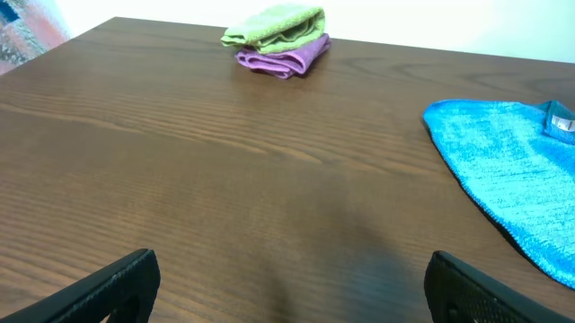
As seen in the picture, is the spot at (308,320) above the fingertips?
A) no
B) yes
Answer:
A)
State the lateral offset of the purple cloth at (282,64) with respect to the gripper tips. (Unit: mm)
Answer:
Left 11 mm.
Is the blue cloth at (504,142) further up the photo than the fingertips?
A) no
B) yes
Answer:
B)
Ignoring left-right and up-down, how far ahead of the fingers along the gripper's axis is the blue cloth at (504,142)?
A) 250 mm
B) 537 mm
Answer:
A)
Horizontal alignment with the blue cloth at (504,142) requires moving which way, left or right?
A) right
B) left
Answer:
A)
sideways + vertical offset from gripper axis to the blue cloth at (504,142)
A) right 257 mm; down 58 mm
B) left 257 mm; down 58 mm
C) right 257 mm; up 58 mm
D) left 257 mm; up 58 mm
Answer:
A)
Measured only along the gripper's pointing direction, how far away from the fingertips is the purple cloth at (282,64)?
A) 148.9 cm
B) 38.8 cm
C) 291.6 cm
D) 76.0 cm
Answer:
B)
